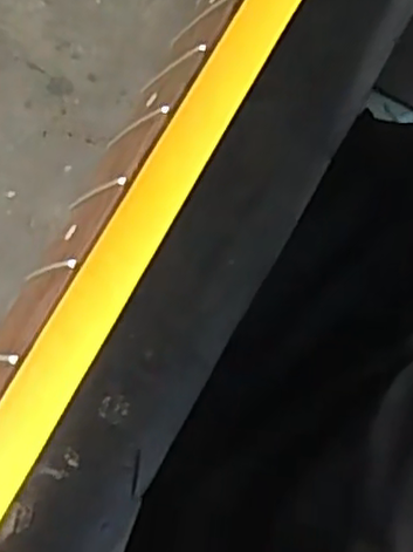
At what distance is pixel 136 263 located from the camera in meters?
0.212

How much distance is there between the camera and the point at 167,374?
0.282 meters

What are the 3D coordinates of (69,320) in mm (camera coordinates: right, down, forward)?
(-36, 11, 205)

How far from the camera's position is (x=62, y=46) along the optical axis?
0.319 meters

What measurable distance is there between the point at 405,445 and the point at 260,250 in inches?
7.02

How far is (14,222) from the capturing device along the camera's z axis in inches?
11.60

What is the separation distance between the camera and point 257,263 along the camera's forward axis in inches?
11.77

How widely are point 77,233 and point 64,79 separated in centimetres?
10.7

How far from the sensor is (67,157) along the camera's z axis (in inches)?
11.98

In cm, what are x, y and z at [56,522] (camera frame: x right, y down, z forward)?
(-5.0, 8.2, 26.4)

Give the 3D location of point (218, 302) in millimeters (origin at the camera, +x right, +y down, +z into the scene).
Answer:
(4, 10, 292)

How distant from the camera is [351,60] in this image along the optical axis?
0.325 m

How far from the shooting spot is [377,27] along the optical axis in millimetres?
332

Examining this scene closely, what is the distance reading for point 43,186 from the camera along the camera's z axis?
30.0 centimetres
